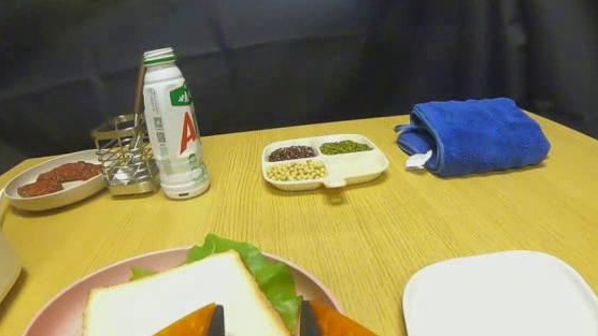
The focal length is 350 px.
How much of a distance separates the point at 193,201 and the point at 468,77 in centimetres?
72.4

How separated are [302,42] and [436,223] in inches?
21.55

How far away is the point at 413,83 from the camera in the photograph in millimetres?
768

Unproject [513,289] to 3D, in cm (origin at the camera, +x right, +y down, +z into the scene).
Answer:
(16.6, 10.5, 21.8)

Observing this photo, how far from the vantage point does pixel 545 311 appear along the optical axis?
0.187 metres

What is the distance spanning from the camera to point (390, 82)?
76.2cm

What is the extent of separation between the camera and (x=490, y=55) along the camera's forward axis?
755 mm

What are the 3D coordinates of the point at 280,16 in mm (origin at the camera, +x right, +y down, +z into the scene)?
(-33, -370, 685)

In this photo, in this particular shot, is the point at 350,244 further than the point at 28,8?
No

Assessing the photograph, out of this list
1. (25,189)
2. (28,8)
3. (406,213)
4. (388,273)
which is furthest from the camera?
(28,8)

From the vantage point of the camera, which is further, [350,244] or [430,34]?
[430,34]

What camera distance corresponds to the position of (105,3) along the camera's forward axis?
24.80 inches

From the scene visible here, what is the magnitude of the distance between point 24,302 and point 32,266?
0.069 meters

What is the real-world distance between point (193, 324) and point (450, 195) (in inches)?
12.94

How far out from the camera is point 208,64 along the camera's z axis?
2.326 feet

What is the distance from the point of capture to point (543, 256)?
237 mm

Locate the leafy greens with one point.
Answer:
(255,267)

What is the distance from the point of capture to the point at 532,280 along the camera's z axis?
0.219 meters
